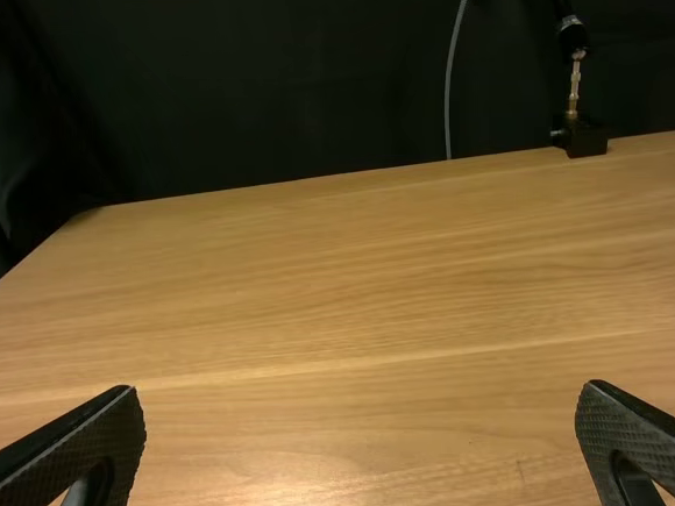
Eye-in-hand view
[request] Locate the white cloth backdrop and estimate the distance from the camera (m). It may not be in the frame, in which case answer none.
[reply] none
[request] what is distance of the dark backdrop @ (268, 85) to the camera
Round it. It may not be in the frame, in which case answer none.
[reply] ~0.64 metres
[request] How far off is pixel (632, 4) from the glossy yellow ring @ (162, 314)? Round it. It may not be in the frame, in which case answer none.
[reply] none
